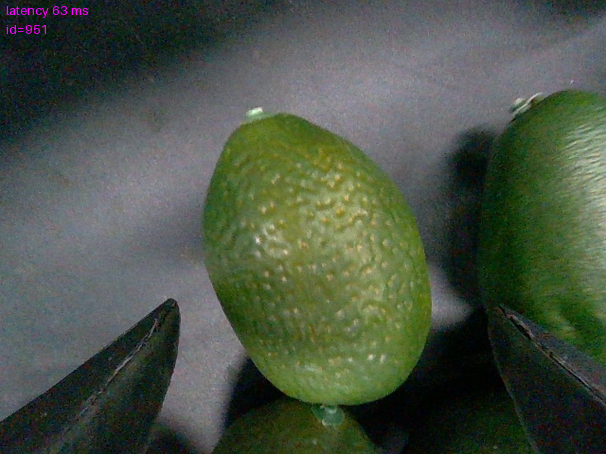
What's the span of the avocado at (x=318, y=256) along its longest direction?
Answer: 9.1 cm
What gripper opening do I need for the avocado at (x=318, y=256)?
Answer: 5.1 cm
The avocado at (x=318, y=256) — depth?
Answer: 7.9 cm
